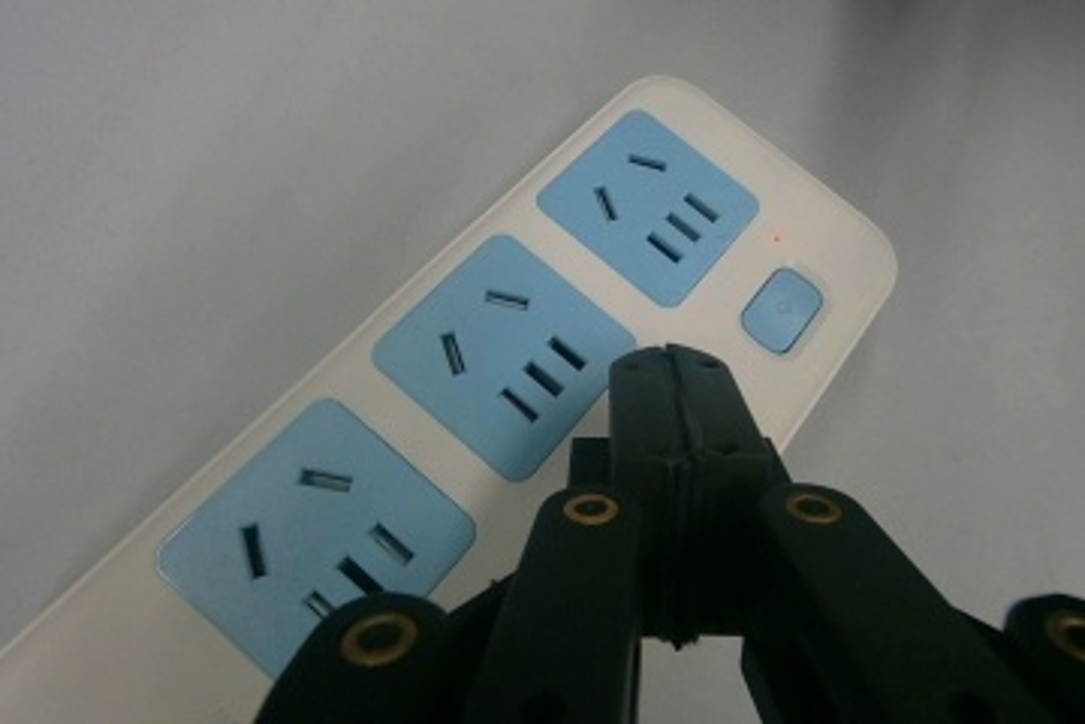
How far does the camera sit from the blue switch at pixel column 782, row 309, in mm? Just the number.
125

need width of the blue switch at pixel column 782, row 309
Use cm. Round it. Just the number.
1

